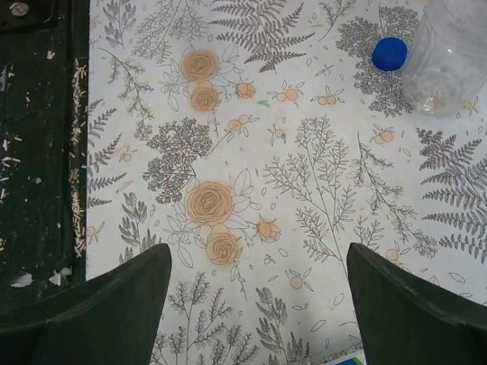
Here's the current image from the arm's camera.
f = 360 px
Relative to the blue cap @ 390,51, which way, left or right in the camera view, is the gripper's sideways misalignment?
left
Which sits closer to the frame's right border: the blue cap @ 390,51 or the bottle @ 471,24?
the bottle
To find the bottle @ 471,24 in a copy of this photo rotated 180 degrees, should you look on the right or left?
left
